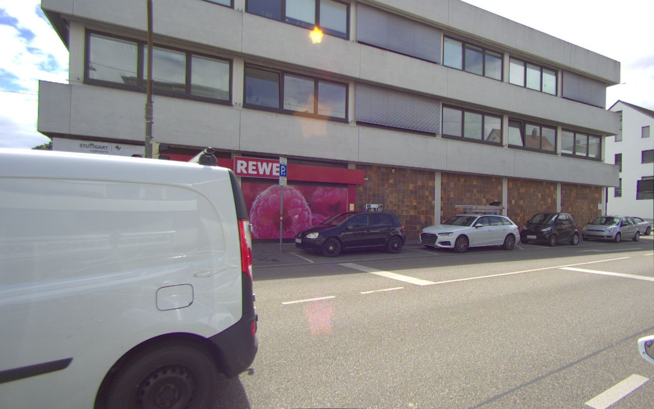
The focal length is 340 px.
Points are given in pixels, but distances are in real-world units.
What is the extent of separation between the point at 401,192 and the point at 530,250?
20.2 ft

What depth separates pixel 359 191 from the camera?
15.8 metres

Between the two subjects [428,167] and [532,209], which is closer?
[428,167]

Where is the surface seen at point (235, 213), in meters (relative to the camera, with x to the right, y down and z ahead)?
(-0.67, 0.05, 2.39)

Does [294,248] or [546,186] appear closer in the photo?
[294,248]

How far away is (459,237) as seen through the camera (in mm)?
12781

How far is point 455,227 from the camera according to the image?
1276 centimetres

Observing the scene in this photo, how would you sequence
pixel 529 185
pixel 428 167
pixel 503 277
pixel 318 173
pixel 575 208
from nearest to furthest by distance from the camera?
pixel 503 277
pixel 318 173
pixel 428 167
pixel 529 185
pixel 575 208

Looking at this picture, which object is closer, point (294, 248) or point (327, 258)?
point (327, 258)

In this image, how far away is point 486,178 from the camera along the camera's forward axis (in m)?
19.5

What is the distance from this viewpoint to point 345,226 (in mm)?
11137

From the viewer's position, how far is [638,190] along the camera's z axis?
75.8 ft

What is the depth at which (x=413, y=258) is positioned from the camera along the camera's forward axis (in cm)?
1072

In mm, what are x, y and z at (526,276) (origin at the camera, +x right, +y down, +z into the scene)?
(4515, 1535, 7682)

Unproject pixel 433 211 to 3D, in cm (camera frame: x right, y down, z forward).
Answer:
(552, 25, 1779)

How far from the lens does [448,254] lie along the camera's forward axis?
38.9 ft

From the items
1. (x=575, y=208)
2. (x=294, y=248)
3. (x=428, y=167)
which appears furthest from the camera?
(x=575, y=208)

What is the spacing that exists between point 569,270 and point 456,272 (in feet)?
9.58

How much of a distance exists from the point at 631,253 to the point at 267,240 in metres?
15.1

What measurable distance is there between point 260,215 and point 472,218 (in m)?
12.4

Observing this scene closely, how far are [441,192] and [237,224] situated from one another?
55.9 ft

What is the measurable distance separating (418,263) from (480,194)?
11.7 meters

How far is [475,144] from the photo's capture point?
18.3 meters
